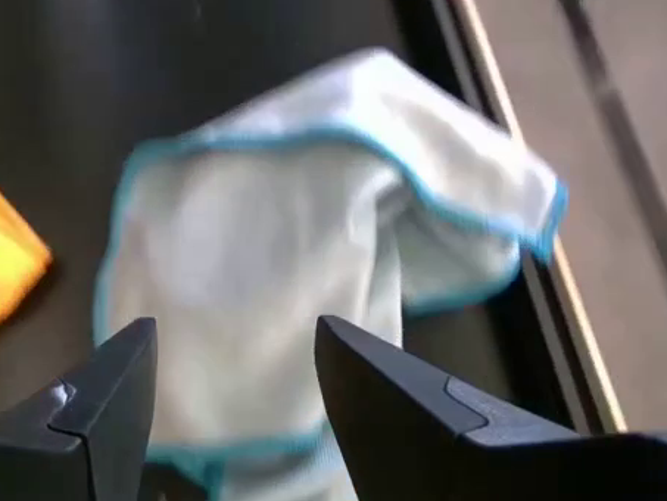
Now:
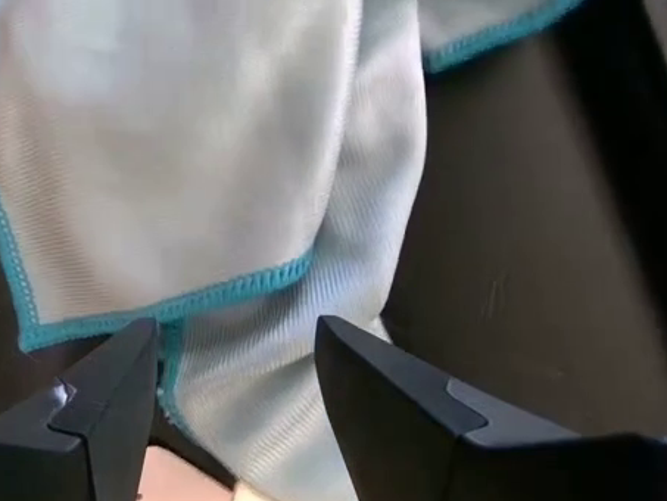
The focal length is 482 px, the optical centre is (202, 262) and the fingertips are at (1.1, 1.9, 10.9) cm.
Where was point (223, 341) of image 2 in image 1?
[257, 481]
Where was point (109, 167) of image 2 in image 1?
[199, 345]
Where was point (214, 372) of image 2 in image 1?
out of view
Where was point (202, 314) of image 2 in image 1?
[244, 459]
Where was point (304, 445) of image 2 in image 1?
out of view
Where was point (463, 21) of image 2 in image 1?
[427, 288]
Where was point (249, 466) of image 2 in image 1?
out of view
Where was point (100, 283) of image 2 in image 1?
[175, 422]
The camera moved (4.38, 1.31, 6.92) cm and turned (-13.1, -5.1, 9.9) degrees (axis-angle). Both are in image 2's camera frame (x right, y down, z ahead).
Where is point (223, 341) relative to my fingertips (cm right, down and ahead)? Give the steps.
Same point in image 1: (257, 481)
Lens distortion: small
With the camera's turn undone = (257, 481) rotated by (13.1, 5.1, -9.9) degrees = (321, 346)
Disparity in x = 321 - 223 = 98 px
Pixels from centre = 321 - 202 = 119 px
Depth = (focal length * move right - pixels from centre * move ahead) / disparity = (482 * 4.38 - 119 * 6.92) / 98 = (2111.16 - 823.48) / 98 = 1287.68 / 98 = 13.1 cm
Right of the camera = (x - centre x) * depth / focal length = (223 - 202) * 13.1 / 482 = 0.6 cm
Down from the camera = (y - centre y) * depth / focal length = (341 - 262) * 13.1 / 482 = 2.1 cm
Offset = (right, down, depth) - fingertips = (0.6, 2.1, 13.1) - (1.1, 1.9, 10.9) = (-0.5, 0.2, 2.2) cm
Between the fingers? no
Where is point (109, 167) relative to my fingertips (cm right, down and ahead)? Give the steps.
Same point in image 1: (199, 345)
Lens distortion: small
With the camera's turn undone = (199, 345) rotated by (13.1, 5.1, -9.9) degrees = (246, 230)
Disparity in x = 246 - 109 = 137 px
Pixels from centre = 246 - 202 = 44 px
Depth = (focal length * move right - pixels from centre * move ahead) / disparity = (482 * 4.38 - 44 * 6.92) / 137 = (2111.16 - 304.48) / 137 = 1806.68 / 137 = 13.2 cm
Right of the camera = (x - centre x) * depth / focal length = (109 - 202) * 13.2 / 482 = -2.5 cm
Down from the camera = (y - centre y) * depth / focal length = (167 - 262) * 13.2 / 482 = -2.6 cm
Offset = (right, down, depth) - fingertips = (-2.5, -2.6, 13.2) - (1.1, 1.9, 10.9) = (-3.6, -4.5, 2.3) cm
Between the fingers? no
